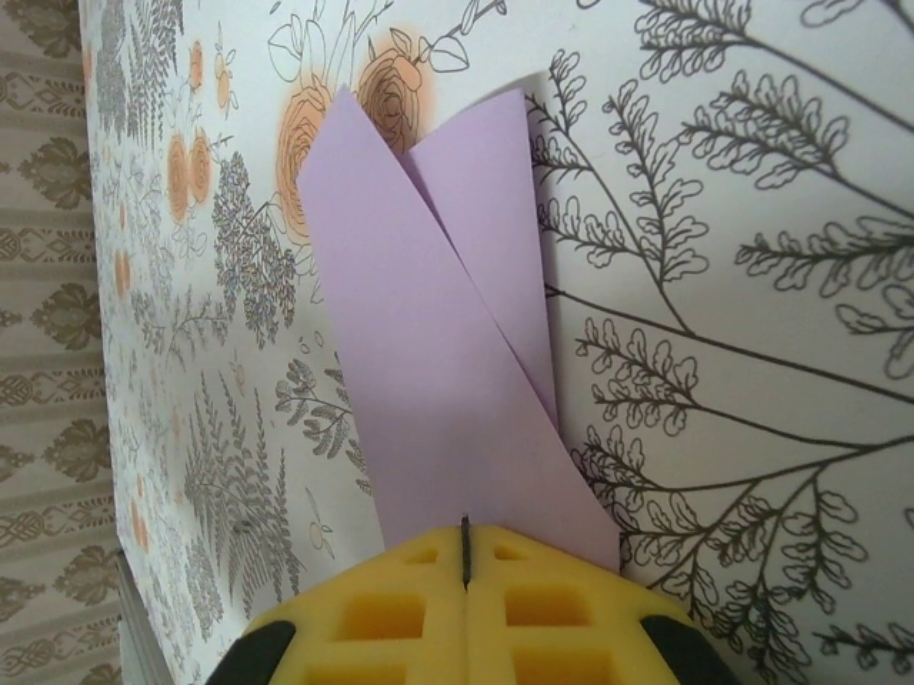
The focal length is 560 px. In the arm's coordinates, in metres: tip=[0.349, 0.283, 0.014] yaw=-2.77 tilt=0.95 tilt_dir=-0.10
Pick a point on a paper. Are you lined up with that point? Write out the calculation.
Paper: at (459, 435)
Where the gripper would land if lowered straight down: (498, 543)
Error right in the picture ≈ -0.008 m
Error up in the picture ≈ 0.018 m
Picture right, in the arm's axes = (cos(yaw), sin(yaw)) = (cos(-2.77), sin(-2.77)) = (-0.932, -0.363)
Picture up, in the arm's axes = (-sin(yaw), cos(yaw)) = (0.363, -0.932)
Move = error right × picture right + error up × picture up = -0.008 × (-0.932, -0.363) + 0.018 × (0.363, -0.932) = (0.014, -0.014) m
Target = tip + move = (0.349, 0.283) + (0.014, -0.014) = (0.363, 0.269) m
Distance to move = √(0.014² + (-0.014)²) = 0.01980 m
Lined up (within 0.02 m)? 0.01980 < 0.02, so yes
